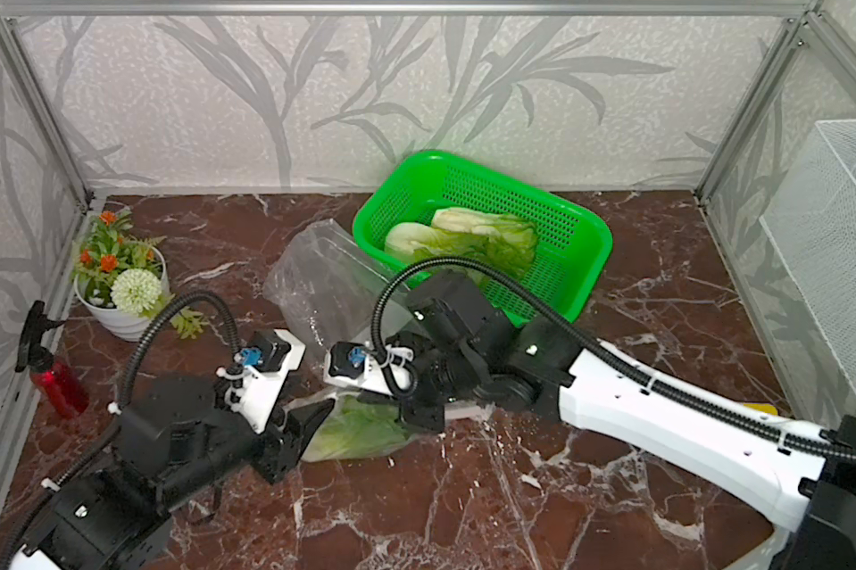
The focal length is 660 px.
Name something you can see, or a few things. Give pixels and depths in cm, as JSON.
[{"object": "red spray bottle", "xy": [67, 396], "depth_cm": 91.6}]
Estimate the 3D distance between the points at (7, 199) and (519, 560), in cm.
92.2
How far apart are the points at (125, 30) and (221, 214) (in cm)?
35.2
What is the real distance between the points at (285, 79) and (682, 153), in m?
0.73
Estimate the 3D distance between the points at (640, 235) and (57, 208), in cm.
105.5
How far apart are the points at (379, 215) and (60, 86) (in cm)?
56.9
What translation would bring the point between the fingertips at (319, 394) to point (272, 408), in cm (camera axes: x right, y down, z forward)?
-3.7, -0.8, -9.8
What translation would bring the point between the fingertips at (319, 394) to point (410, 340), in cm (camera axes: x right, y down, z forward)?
9.7, -5.9, -0.2
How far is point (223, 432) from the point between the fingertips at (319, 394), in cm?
13.4
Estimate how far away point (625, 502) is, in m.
0.87
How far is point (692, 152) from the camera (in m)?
1.21
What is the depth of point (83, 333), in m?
1.04
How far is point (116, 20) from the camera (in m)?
1.00
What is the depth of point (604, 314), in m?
1.07
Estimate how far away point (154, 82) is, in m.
1.08
